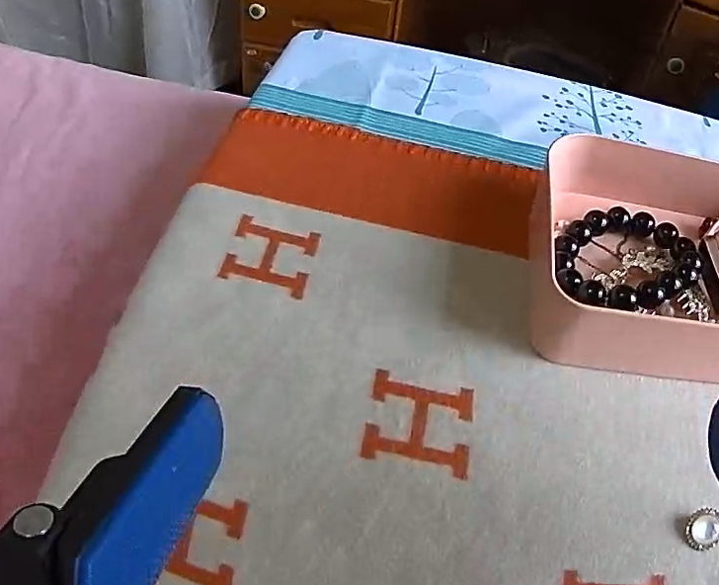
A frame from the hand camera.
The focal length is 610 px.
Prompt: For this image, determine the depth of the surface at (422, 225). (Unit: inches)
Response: Maybe 13.0 in.

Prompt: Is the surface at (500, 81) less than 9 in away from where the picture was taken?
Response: Nope.

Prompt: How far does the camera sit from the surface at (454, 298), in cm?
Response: It's roughly 30.2 cm from the lens.

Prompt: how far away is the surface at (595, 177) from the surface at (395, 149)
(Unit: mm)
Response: Around 124 mm.

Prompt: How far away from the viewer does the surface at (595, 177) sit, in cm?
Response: Estimated at 33.8 cm.

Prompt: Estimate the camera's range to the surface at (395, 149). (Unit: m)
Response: Maybe 0.368 m.

